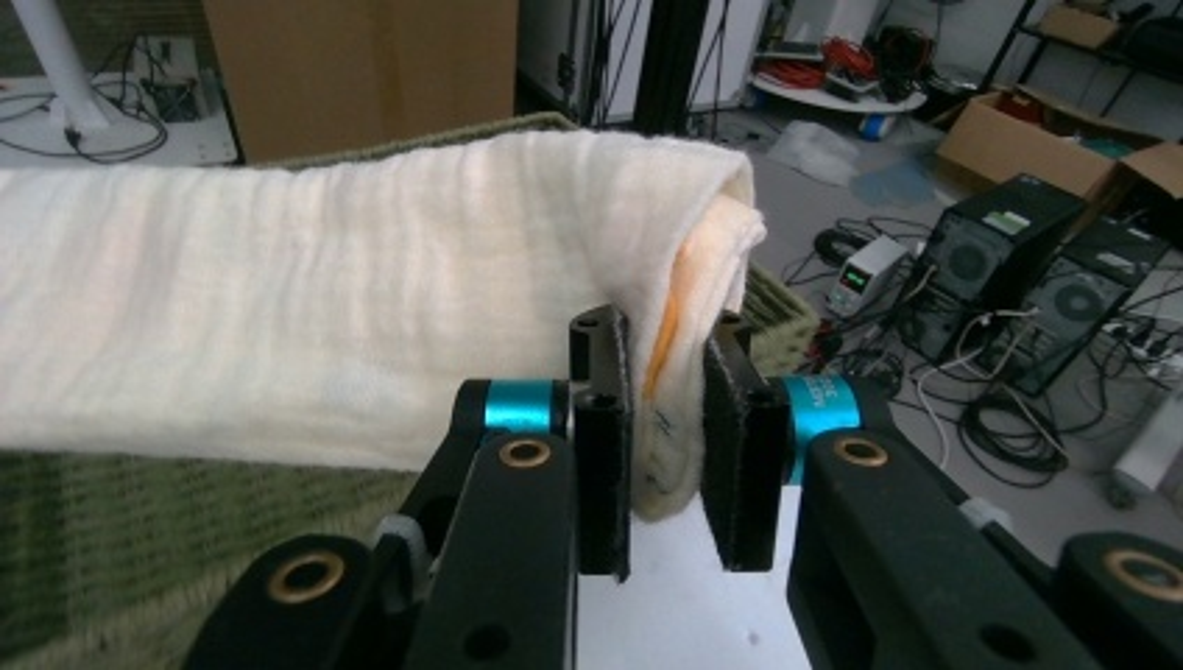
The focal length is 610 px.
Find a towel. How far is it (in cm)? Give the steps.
Pixel: (305, 322)
Edges: (354, 464), (388, 157)
Size in the image = √((388 - 354)² + (464 - 157)²) = 309 px
True size ≈ 8.5 cm
Depth = focal length × true size / size in the image = 610 × 8.5 / 309 = 16.8 cm
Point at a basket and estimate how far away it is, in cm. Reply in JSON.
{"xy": [168, 556], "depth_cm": 28.6}
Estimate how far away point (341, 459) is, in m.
0.165
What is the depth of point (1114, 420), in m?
1.432
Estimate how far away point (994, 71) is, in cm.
246.6
